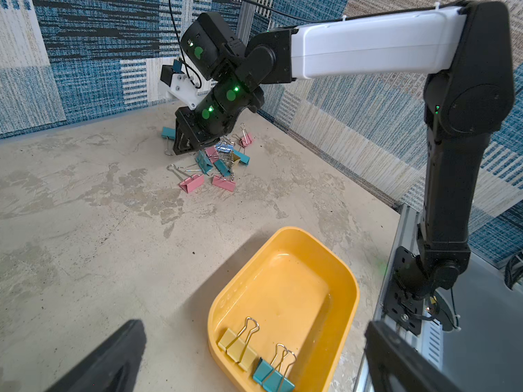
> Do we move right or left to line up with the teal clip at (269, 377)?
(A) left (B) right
(B) right
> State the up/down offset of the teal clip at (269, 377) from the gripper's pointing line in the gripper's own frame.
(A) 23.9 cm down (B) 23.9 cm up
(A) 23.9 cm down
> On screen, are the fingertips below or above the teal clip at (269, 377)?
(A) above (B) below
(A) above
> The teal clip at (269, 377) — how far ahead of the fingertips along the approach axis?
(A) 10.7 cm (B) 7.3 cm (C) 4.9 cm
(A) 10.7 cm
